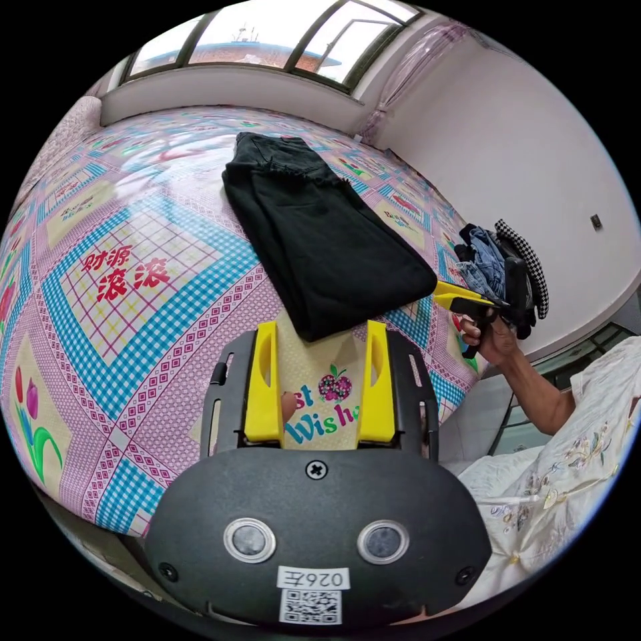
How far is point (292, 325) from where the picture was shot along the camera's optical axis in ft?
0.617

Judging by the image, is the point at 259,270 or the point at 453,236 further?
the point at 453,236

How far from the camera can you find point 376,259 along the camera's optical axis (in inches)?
10.37

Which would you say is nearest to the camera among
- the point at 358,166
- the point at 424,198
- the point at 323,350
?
the point at 323,350

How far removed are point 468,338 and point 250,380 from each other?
1.174 ft

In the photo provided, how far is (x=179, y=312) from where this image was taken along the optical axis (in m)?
0.143

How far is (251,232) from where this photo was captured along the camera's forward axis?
209mm

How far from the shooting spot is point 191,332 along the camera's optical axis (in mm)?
143

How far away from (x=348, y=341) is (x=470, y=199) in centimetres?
160.7

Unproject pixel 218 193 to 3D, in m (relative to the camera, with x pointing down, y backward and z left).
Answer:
(-0.206, -0.222, 0.164)

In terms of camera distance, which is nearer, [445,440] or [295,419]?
[295,419]

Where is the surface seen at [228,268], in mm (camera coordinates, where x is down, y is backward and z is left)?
(-62, -181, 103)

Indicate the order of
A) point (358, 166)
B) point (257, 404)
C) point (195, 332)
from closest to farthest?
point (257, 404) < point (195, 332) < point (358, 166)

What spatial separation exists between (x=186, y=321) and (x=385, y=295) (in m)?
0.226

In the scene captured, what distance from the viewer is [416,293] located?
262mm

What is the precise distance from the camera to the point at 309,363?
180 mm

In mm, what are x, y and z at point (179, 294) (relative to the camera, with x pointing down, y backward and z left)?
(-31, -148, 139)

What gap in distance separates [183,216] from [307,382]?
0.262 metres

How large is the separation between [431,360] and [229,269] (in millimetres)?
303

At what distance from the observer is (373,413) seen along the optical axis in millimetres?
69

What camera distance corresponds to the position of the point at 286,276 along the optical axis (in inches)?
7.68

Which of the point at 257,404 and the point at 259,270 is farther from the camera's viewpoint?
the point at 259,270

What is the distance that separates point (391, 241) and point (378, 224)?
0.051 m
